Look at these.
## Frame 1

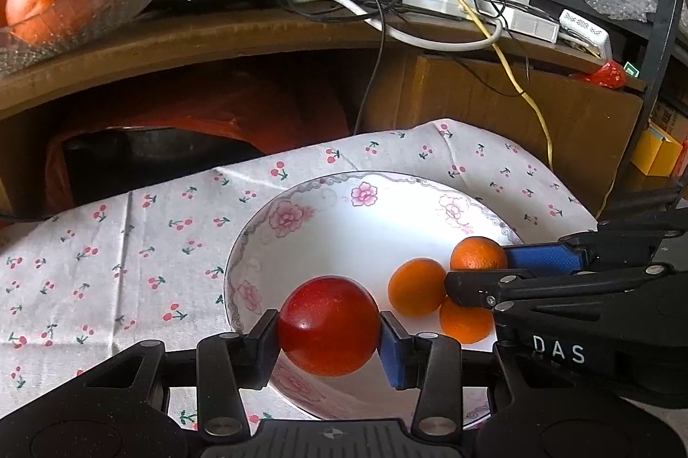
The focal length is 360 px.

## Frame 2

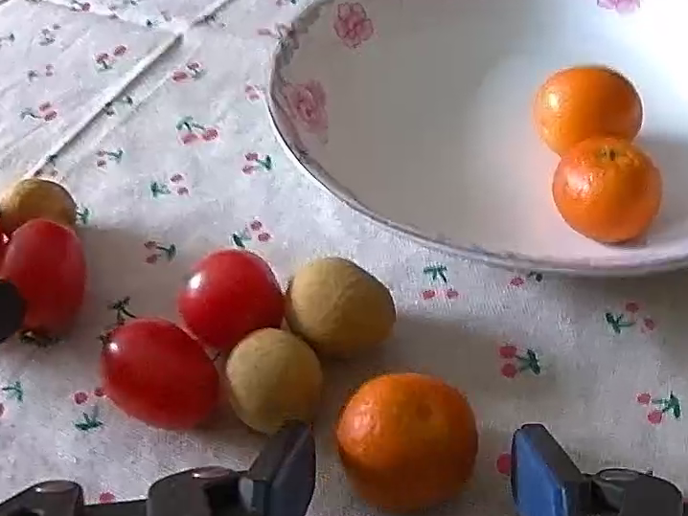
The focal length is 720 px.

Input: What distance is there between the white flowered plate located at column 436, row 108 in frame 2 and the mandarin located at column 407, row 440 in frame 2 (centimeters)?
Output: approx. 14.1cm
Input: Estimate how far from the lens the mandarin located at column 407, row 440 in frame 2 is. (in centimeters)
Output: approx. 15.1cm
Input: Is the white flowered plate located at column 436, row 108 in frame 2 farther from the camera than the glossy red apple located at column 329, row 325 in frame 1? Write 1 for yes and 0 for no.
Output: 1
